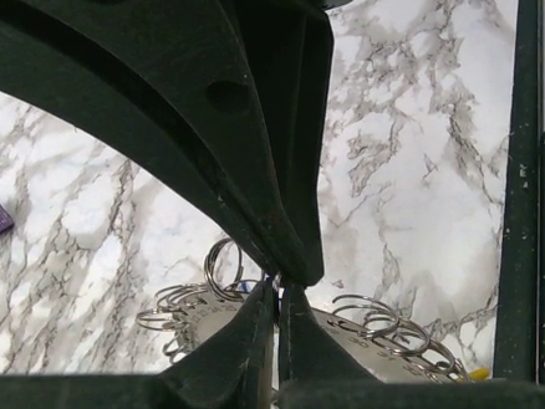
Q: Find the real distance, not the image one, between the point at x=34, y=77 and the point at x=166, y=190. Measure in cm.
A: roughly 34.4 cm
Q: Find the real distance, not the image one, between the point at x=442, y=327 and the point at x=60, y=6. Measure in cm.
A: roughly 30.0 cm
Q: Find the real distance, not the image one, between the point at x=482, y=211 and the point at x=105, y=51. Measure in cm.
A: roughly 33.5 cm
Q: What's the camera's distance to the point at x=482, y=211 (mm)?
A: About 361 mm.
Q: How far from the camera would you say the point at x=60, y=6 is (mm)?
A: 68 mm, roughly.
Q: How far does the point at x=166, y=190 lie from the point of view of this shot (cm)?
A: It's about 42.4 cm away.
